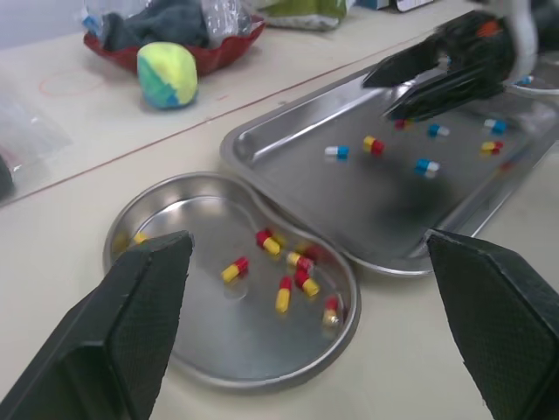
camera to point (527, 106) distance pls
No need to be exact. -> 36 centimetres
Need the closer of point (202, 180) and point (257, 364) to the camera. -> point (257, 364)
From where this photo was taken, how far away is point (124, 338)? No need to be exact. -> 6 centimetres
